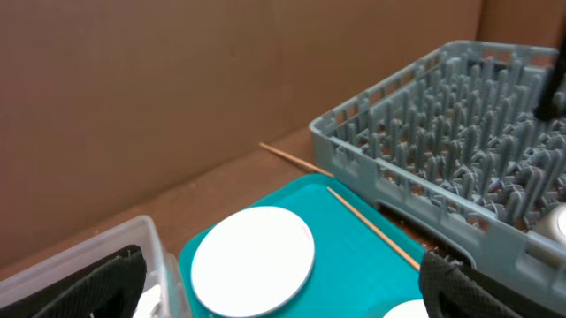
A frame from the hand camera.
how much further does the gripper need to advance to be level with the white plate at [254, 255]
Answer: 25.9 cm
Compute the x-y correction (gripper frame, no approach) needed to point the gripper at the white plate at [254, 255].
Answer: left 4.5 cm, down 25.3 cm
